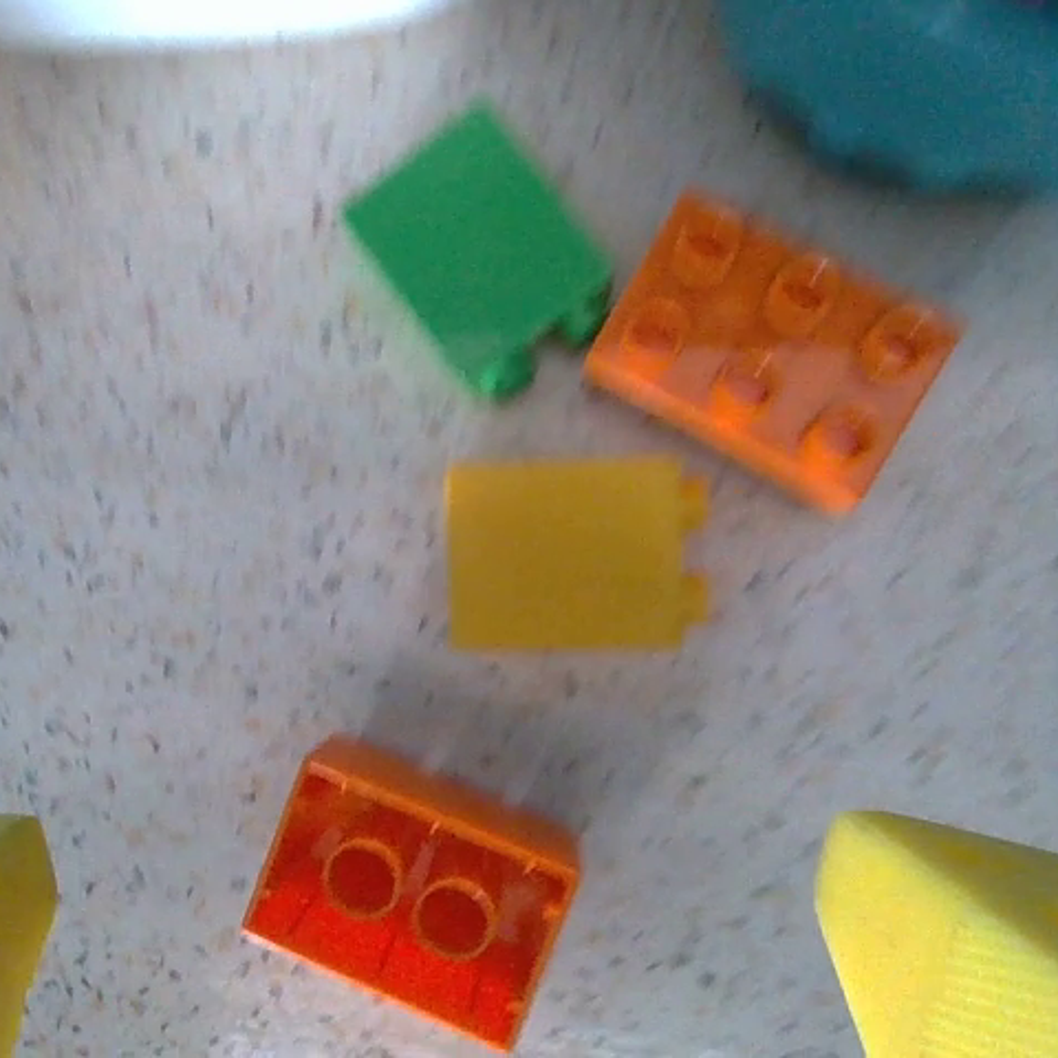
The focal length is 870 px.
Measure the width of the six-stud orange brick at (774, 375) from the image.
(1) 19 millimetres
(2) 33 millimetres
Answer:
2
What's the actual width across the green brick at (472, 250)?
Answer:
31 millimetres
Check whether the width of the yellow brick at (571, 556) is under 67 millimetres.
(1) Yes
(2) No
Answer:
1
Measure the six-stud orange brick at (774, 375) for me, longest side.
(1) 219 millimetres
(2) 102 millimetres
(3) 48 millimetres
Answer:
3
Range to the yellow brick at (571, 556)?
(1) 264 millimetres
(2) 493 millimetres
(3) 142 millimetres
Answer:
3
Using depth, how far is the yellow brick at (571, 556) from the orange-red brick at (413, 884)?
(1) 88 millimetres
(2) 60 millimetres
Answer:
2
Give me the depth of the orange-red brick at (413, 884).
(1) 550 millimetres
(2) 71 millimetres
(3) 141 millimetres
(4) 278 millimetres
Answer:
3
